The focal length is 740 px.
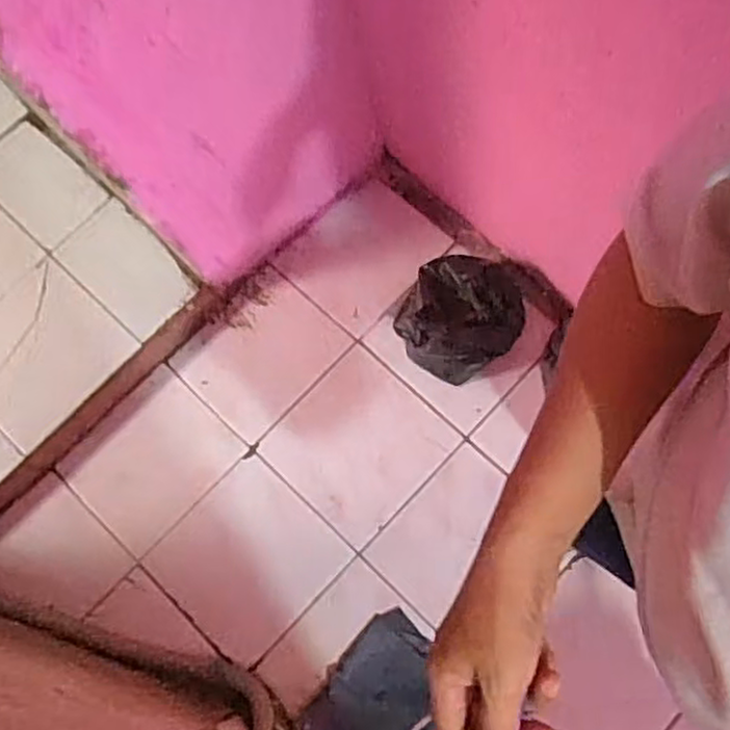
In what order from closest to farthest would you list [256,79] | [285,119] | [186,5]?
1. [186,5]
2. [256,79]
3. [285,119]

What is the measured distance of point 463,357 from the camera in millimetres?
1388

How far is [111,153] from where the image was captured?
113.4 cm

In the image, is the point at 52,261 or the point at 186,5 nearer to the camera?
the point at 186,5

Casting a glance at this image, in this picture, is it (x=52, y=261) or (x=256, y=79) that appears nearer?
(x=256, y=79)

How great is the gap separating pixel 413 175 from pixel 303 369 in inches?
18.10

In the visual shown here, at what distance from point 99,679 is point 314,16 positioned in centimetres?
110.2

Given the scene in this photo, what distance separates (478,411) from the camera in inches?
56.93

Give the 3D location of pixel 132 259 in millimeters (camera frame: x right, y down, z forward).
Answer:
(-442, -204, 1492)

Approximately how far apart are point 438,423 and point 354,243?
42.4cm

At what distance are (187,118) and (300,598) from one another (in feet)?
2.801

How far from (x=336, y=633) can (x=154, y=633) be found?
1.104 ft

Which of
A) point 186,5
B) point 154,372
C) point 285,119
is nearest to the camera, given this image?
point 186,5

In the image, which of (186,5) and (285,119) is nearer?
(186,5)

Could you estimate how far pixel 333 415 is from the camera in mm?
1497

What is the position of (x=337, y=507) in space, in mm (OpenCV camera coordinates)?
(-47, 269, 1414)

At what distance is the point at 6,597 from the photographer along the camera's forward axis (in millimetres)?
1433

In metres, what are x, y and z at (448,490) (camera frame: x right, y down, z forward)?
(0.161, 0.236, 1.392)

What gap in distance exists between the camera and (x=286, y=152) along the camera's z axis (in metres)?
1.466

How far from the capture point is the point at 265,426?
1502 mm

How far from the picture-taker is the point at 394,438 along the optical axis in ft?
4.779

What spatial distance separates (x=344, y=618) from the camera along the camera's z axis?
1.360m

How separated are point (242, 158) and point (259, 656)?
2.997 feet
